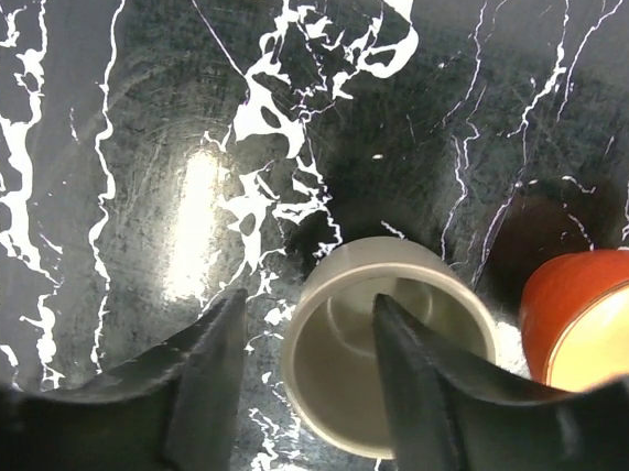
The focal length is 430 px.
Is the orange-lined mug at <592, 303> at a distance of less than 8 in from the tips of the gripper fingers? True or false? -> true
